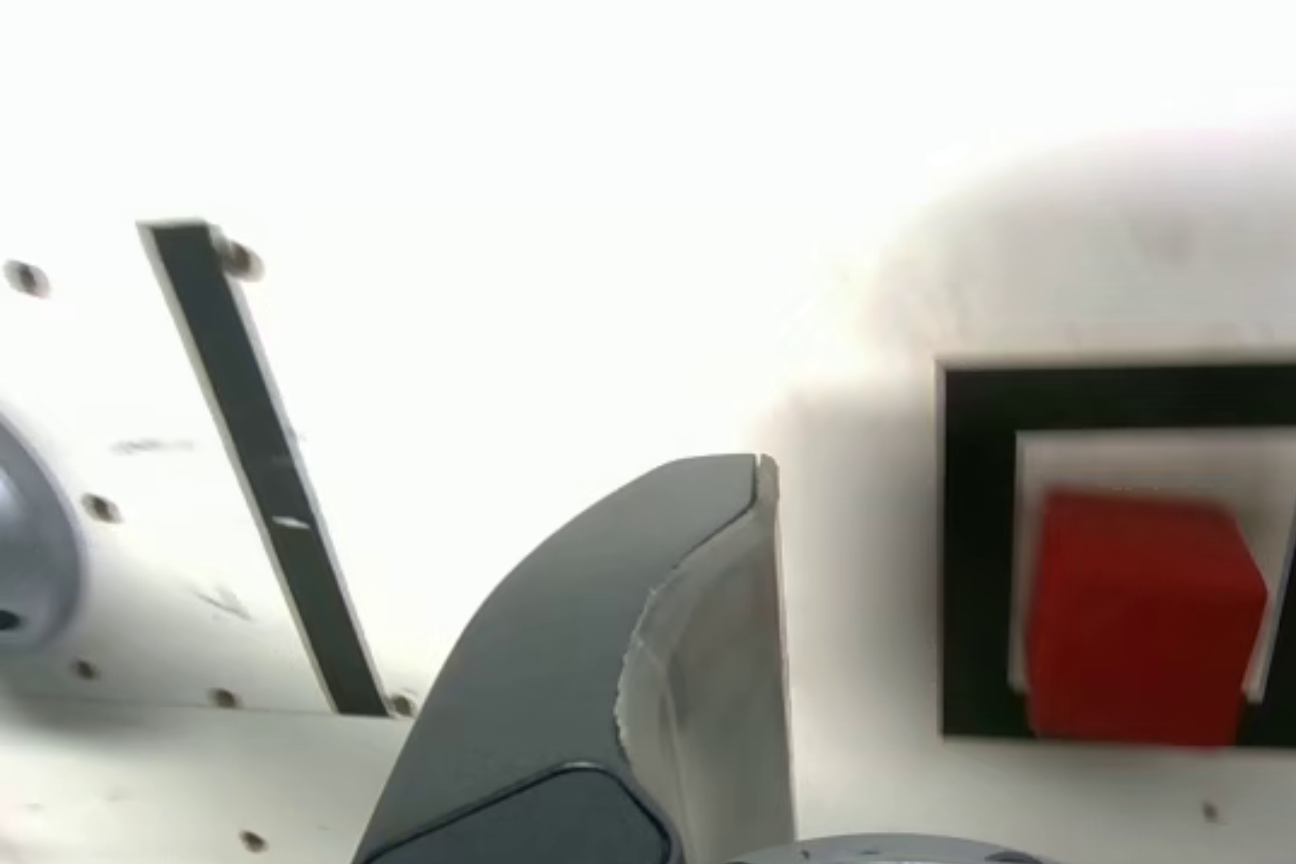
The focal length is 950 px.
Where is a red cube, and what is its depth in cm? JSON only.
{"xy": [1149, 590], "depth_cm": 18.5}
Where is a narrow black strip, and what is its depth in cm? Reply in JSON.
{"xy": [223, 348], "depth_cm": 24.0}
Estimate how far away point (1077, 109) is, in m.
0.18
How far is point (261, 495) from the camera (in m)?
0.26
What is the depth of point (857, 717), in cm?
26.1
